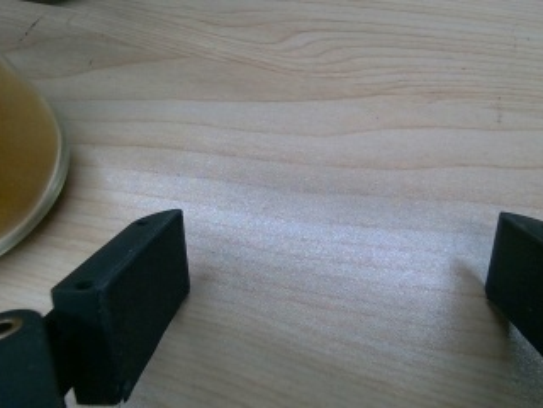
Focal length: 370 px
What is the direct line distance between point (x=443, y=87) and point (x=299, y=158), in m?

0.031 metres.

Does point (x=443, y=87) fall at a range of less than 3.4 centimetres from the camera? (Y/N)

N.

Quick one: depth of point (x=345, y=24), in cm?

7.7 centimetres.

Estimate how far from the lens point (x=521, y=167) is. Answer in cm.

5.7 centimetres.

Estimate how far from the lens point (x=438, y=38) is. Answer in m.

0.072 metres.

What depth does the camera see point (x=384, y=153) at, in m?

0.061 metres.

